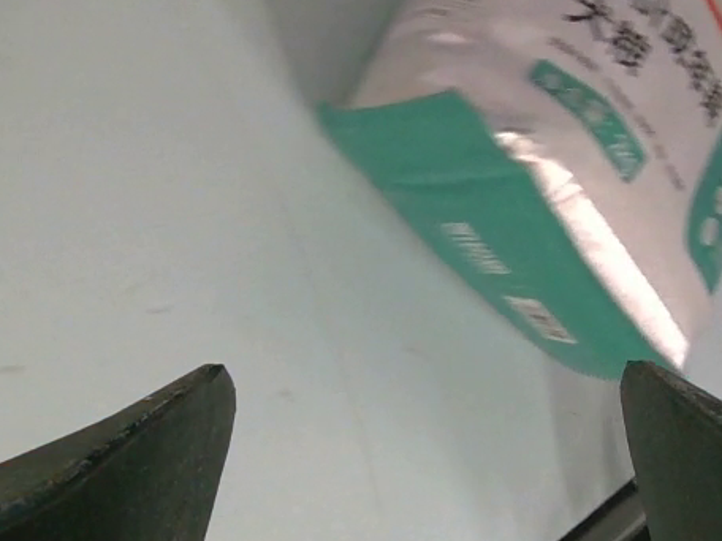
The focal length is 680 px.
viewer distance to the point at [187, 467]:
12.5 centimeters
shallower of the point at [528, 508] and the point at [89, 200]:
the point at [89, 200]
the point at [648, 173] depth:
25.4 centimeters
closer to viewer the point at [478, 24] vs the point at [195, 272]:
the point at [478, 24]
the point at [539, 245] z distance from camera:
26.7 centimeters
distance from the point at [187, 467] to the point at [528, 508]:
33.7 centimeters
